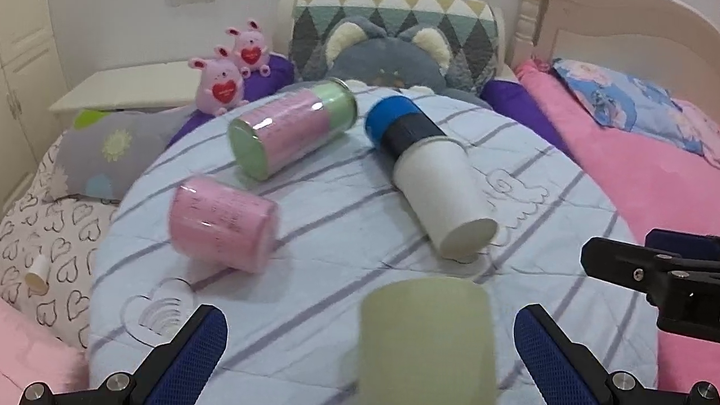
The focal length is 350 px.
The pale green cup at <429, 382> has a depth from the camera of 0.142 m.
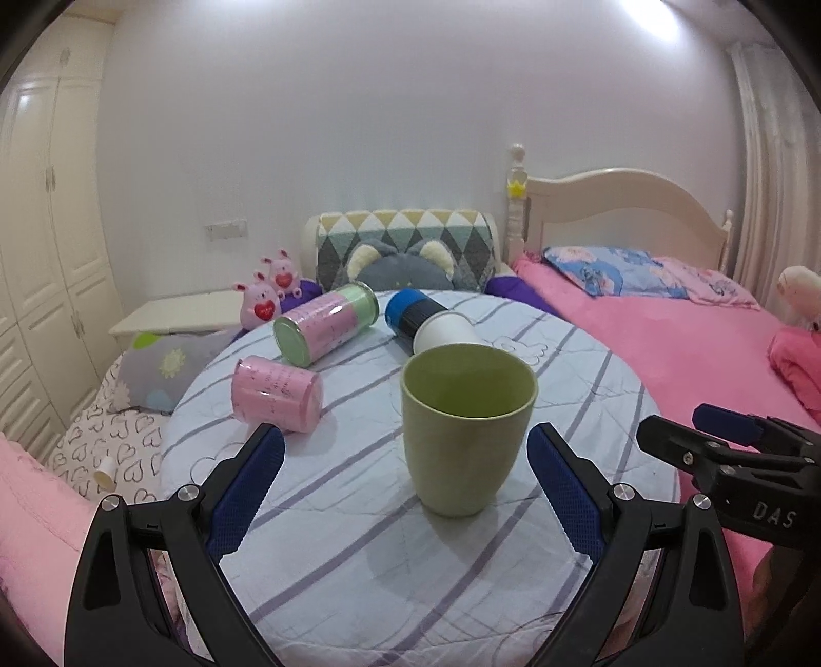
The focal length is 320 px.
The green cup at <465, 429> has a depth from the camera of 0.144 m.
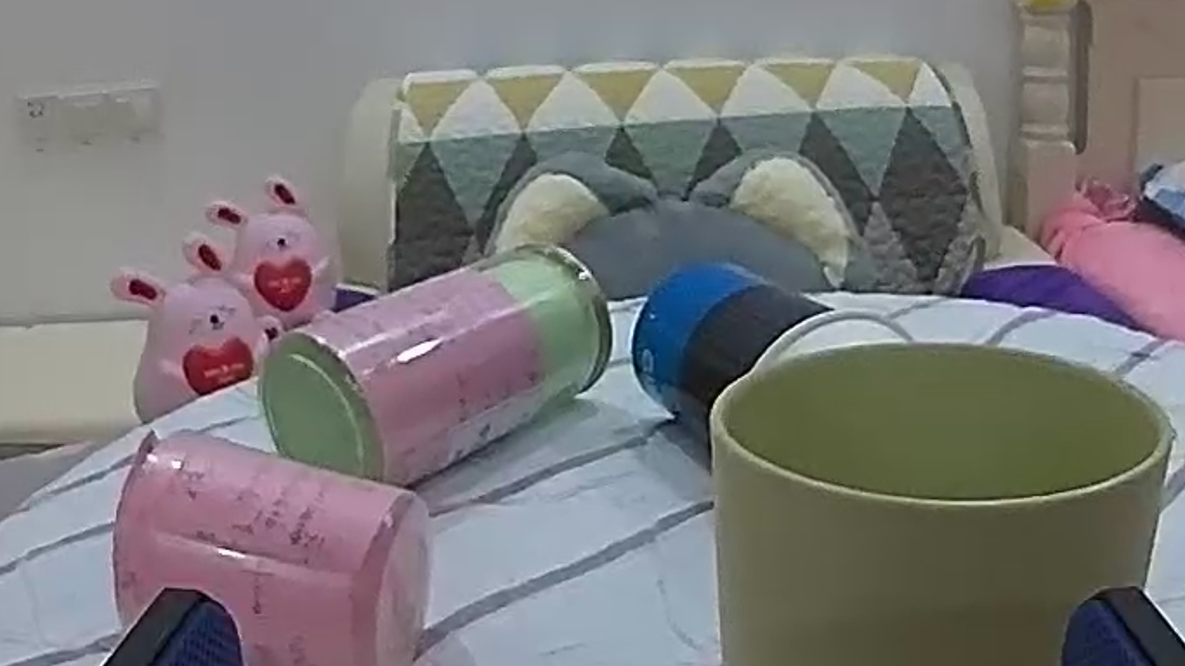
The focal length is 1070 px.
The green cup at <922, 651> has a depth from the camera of 0.146 m.
